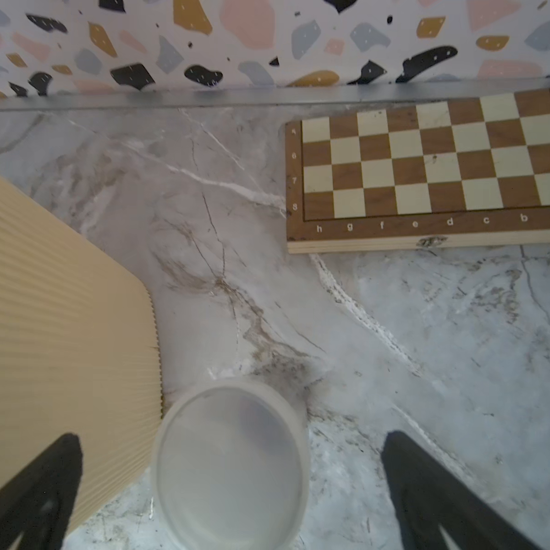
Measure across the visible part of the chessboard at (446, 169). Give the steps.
True size: about 12.4 cm
Opposite edges: (441, 101), (453, 245)
Apparent size = sqrt((453 - 441)^2 + (245 - 101)^2) = 144 px
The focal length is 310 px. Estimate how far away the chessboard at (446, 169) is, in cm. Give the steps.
Distance from the camera = focal length * true size / apparent size = 310 * 12.4 / 144 = 26.7 cm
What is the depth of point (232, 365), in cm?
28.6
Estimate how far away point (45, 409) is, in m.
0.148
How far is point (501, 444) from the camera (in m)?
0.229
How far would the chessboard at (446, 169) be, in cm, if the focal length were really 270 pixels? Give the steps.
Distance from the camera = focal length * true size / apparent size = 270 * 12.4 / 144 = 23.2 cm
